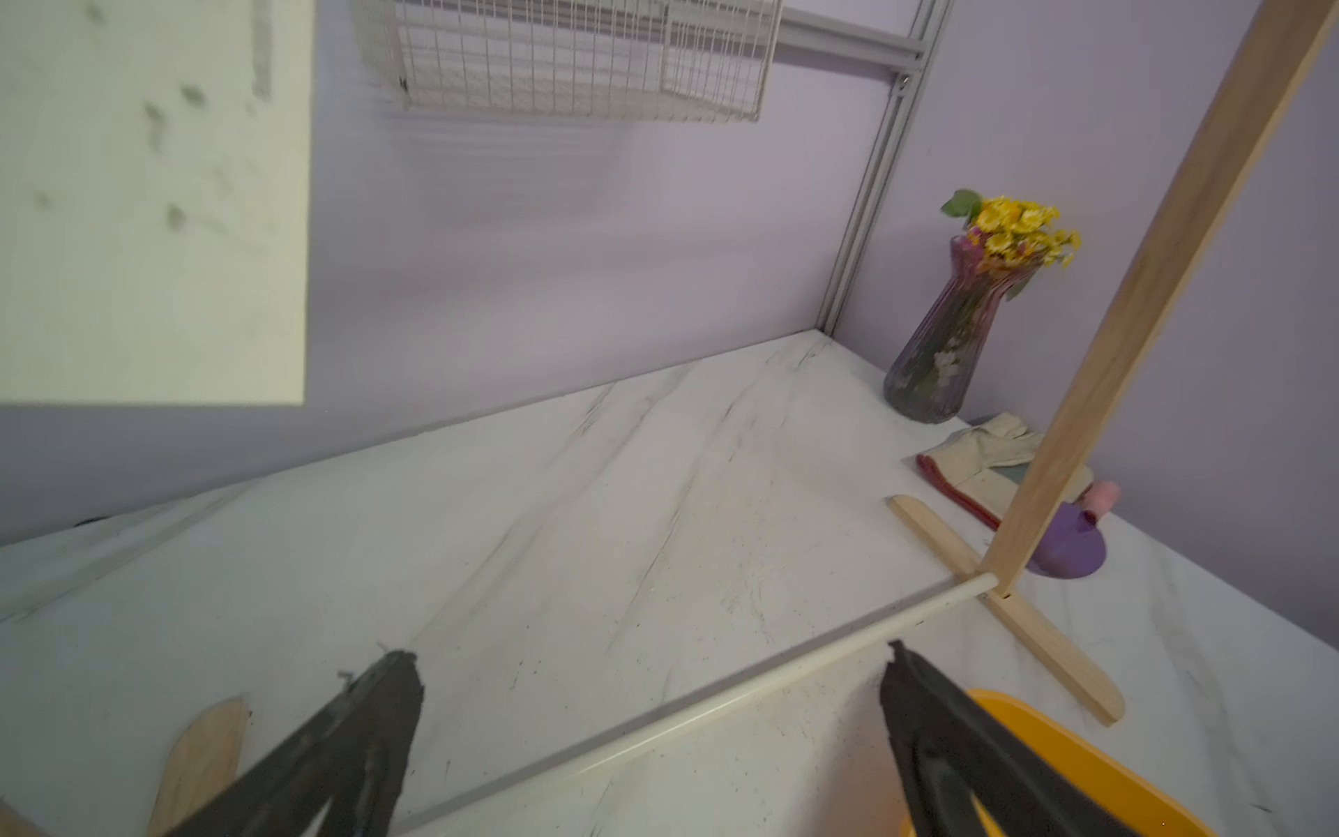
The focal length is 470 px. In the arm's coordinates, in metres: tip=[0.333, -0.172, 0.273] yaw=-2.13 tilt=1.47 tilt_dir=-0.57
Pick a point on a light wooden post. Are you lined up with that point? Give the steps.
Light wooden post: pixel (1174, 254)
Where the gripper would land if lowered vertically: below the image
Error right in the image ≈ 0.300 m
Error up in the image ≈ 0.226 m
Image right, in the arm's axes = (cos(yaw), sin(yaw)) = (cos(-2.13), sin(-2.13)) = (-0.531, -0.848)
Image up, in the arm's axes = (-sin(yaw), cos(yaw)) = (0.848, -0.531)
Move = error right × image right + error up × image up = 0.300 × (-0.531, -0.848) + 0.226 × (0.848, -0.531) = (0.032, -0.374) m
Target = tip + move = (0.333, -0.172) + (0.032, -0.374) = (0.365, -0.546) m
Distance to move = √(0.032² + (-0.374)²) = 0.375 m
Lined up (within 0.02 m)? 0.375 ≥ 0.02, so no
